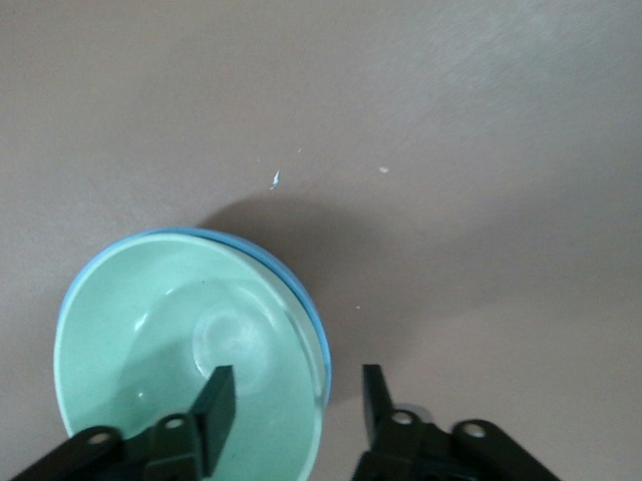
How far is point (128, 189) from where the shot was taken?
0.728 feet

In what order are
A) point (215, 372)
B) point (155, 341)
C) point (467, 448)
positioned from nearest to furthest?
point (467, 448) < point (215, 372) < point (155, 341)

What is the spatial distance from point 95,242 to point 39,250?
3.9 cm

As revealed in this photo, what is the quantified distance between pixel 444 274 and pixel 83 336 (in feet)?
0.598

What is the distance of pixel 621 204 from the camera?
195 mm

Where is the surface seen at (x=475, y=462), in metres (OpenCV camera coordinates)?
(0.038, 0.054, 0.095)

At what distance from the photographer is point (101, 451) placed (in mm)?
100

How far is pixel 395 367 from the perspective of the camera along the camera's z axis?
8.81 inches

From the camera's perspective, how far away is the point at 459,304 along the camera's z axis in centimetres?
21.5

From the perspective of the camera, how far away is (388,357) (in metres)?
0.223

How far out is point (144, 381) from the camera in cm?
20.0

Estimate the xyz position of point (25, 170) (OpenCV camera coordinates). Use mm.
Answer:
(-176, -42, 228)

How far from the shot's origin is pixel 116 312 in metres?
0.187

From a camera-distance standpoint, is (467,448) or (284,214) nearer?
(467,448)

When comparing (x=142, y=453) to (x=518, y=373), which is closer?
(x=142, y=453)

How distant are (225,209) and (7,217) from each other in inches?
5.46

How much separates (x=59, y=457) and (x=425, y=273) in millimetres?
174
